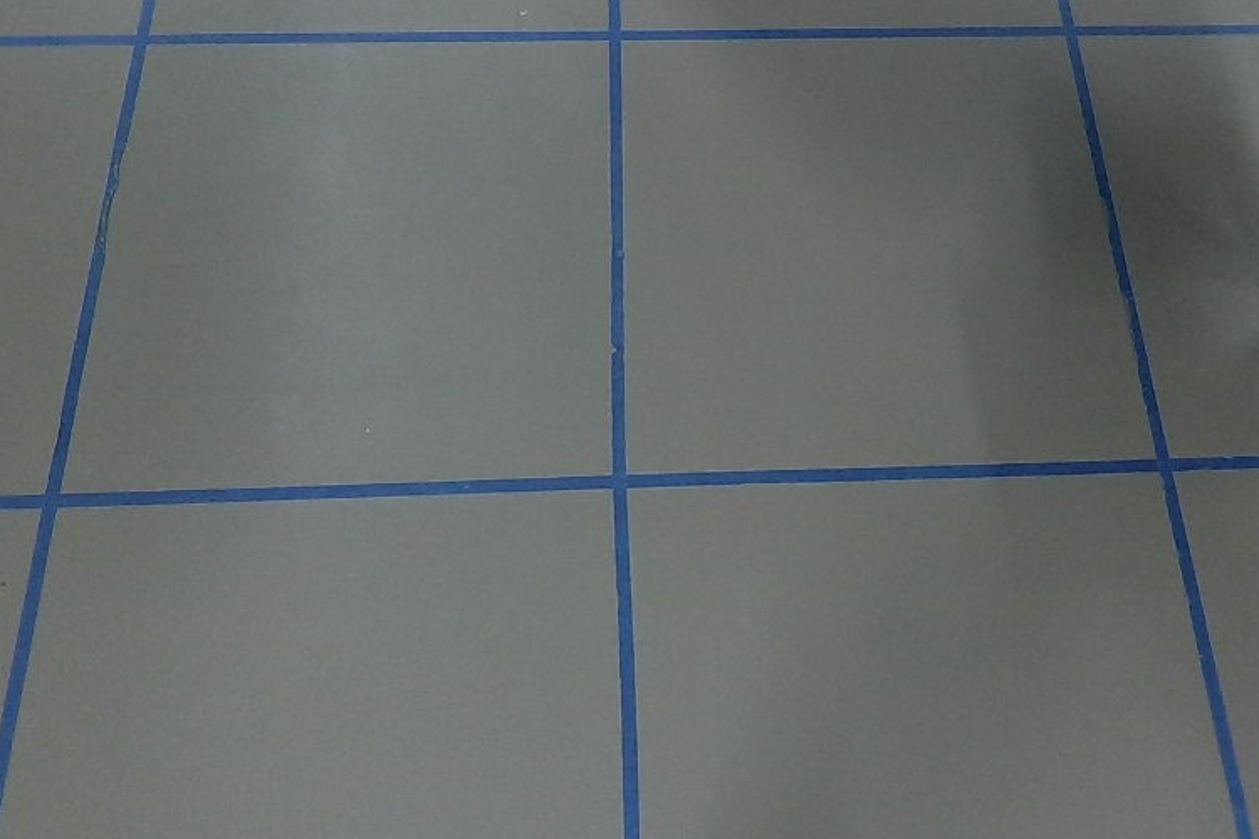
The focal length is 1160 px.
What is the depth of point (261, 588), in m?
0.790
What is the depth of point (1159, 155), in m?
0.974
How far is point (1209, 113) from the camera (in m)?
0.998
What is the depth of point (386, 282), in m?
0.890
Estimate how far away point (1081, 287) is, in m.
0.920
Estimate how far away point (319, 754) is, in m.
0.752
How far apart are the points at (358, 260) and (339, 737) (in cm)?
35.2
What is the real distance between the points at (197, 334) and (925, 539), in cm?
55.9
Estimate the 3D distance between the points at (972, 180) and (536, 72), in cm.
37.6
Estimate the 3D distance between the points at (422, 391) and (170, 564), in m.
0.205
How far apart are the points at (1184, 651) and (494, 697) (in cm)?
47.4
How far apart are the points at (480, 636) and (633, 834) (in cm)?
16.2
